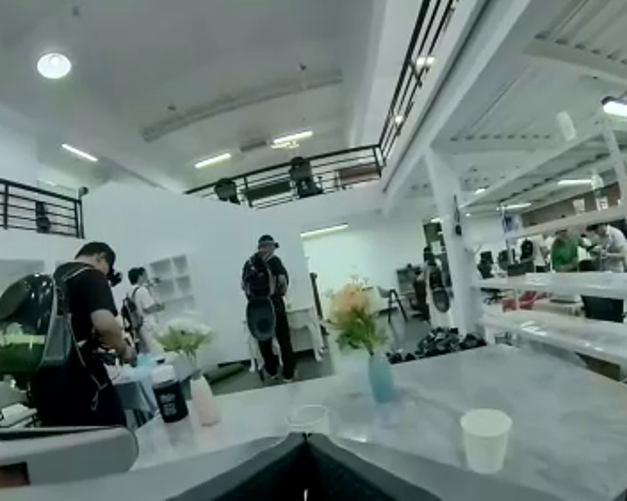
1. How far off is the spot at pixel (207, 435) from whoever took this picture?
0.51 m
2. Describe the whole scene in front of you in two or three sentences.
A pale table in the foreground holds cups and vases of flowers, with the dark tip of a gripper at the bottom edge. Behind it, several people stand and work in a bright, white-walled room, some of them wearing backpacks. A railed upper level runs above, and white shelving stands on the right.
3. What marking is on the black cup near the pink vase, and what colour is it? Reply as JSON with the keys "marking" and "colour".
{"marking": "printed lettering", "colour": "white"}
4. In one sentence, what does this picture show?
It shows a table with cups and flower vases in a large, white, two-level indoor space where several people are standing or working.
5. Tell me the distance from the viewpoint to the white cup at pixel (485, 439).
0.26 m
